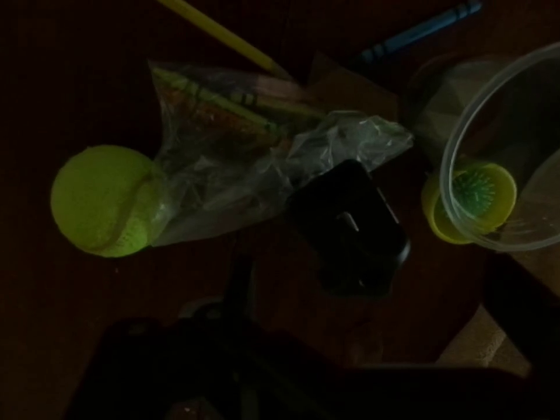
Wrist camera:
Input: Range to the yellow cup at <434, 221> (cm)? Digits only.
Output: 28.0
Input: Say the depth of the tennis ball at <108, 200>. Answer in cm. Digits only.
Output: 22.4
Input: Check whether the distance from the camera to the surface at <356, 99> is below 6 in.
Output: No.
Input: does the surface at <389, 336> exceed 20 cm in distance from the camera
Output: Yes.
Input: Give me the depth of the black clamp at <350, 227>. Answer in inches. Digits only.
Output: 8.0
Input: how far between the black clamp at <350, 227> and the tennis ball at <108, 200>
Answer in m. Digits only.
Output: 0.125
